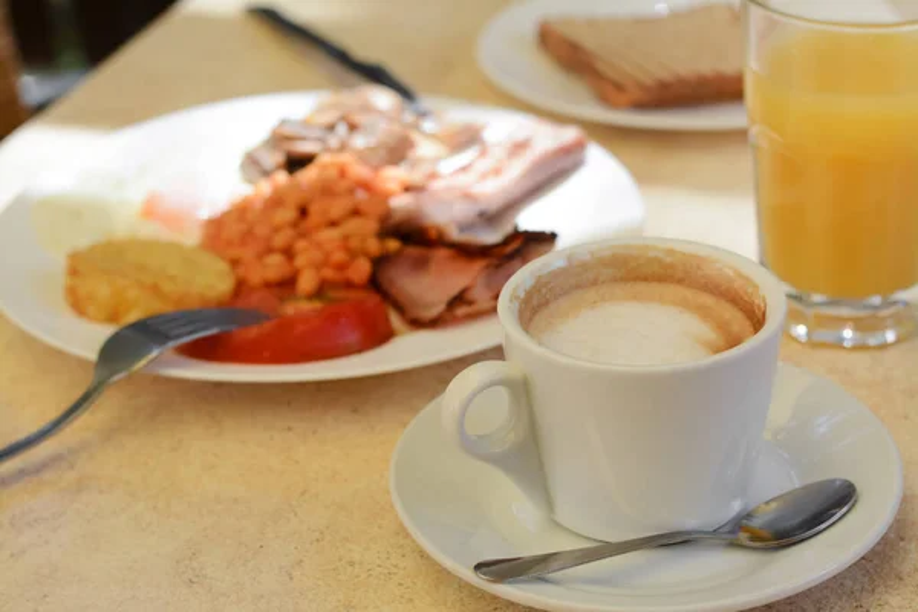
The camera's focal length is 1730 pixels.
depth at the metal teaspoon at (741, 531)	53.9 centimeters
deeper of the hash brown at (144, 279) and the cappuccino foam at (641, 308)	The hash brown
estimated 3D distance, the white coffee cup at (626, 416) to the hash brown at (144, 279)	26.8 centimeters
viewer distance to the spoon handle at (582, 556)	52.4 centimeters
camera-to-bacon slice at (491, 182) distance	81.2 centimeters
